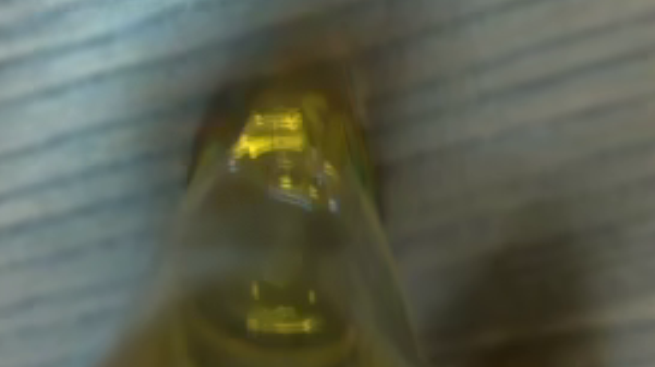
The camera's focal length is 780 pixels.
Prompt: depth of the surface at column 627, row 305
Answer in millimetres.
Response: 203 mm

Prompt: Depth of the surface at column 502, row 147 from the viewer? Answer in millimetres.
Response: 191 mm

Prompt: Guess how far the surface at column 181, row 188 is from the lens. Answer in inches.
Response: 7.5 in

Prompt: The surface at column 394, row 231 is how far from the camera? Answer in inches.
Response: 7.7 in

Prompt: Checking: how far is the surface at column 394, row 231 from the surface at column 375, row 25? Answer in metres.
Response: 0.052 m

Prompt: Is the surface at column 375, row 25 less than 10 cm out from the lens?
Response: no

